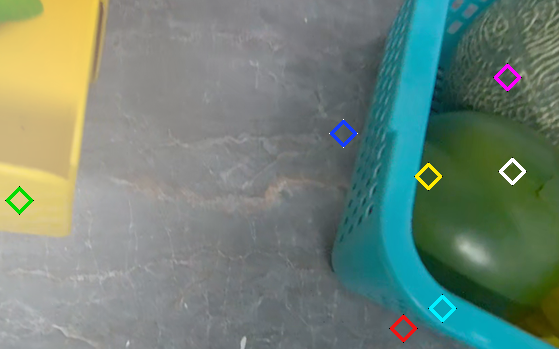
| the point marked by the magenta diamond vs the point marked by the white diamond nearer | point marked by the white diamond |
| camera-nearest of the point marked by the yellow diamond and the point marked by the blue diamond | point marked by the yellow diamond |
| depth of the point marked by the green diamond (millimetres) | 108 |
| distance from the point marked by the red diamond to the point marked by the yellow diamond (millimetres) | 103 |
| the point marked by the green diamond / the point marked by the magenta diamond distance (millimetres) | 255 |
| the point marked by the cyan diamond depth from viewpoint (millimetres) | 173 |
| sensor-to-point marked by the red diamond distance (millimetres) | 290 |
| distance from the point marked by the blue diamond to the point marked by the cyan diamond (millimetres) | 162 |
